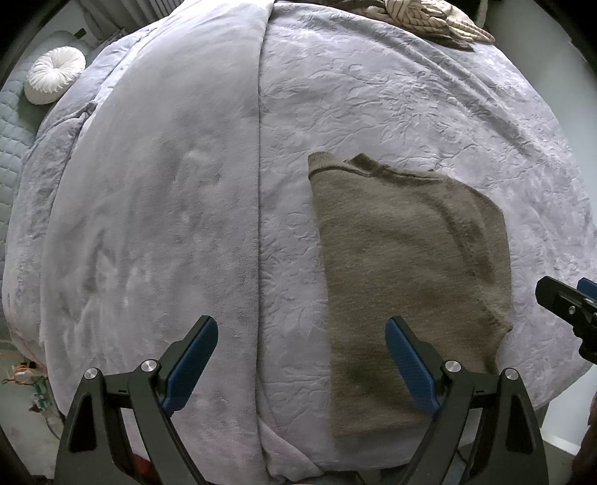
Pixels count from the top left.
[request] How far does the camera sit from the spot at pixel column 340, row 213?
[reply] About 21.1 cm.
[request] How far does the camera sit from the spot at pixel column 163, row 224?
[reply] About 23.8 cm.
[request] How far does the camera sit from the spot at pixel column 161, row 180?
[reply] About 24.9 cm.
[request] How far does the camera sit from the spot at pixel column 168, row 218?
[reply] About 24.0 cm.
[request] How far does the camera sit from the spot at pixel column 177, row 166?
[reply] About 25.1 cm.
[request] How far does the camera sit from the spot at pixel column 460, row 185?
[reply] About 21.8 cm.
